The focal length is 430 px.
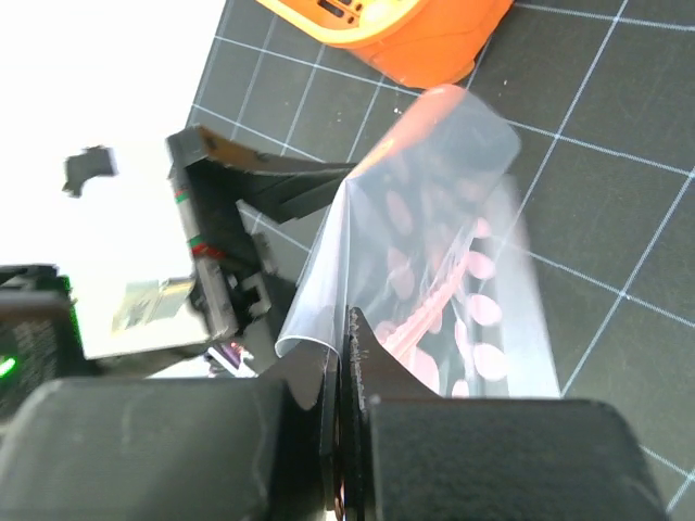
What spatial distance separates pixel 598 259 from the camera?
37.3 cm

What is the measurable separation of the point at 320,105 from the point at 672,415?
0.48 m

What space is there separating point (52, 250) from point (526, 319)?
0.70 meters

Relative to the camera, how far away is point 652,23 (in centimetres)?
35.7

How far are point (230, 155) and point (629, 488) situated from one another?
0.676 feet

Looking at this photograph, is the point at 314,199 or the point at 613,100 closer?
the point at 314,199

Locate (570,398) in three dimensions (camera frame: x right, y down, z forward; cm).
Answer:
(1.7, 1.1, 3.3)

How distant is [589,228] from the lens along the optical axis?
1.237 feet

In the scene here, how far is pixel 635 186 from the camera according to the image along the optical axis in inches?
14.14

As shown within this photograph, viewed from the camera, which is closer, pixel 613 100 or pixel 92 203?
pixel 92 203

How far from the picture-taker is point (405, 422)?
0.03 m

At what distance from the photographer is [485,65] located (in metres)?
0.43

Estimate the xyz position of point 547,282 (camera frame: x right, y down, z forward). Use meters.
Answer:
(0.185, 0.021, 0.394)

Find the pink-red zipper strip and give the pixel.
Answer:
(429, 309)

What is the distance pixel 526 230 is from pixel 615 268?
81 mm

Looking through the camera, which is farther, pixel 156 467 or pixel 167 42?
pixel 167 42

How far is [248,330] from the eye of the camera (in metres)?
0.21

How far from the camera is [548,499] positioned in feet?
0.09
